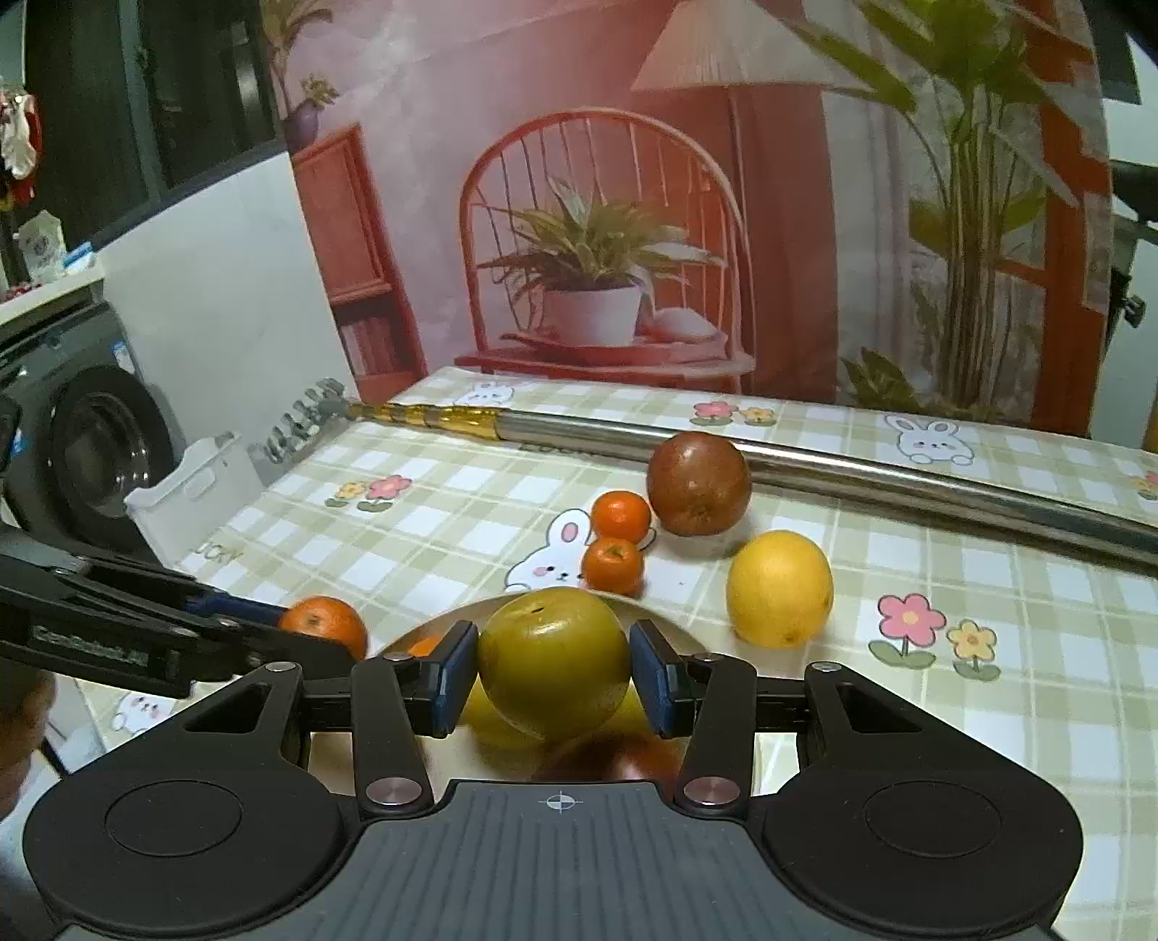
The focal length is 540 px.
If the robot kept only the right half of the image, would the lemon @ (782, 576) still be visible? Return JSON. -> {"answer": "yes"}
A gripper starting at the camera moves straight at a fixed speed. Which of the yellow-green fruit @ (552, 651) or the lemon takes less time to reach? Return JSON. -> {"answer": "the yellow-green fruit"}
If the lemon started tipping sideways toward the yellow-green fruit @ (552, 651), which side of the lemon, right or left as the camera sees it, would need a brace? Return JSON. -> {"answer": "left"}
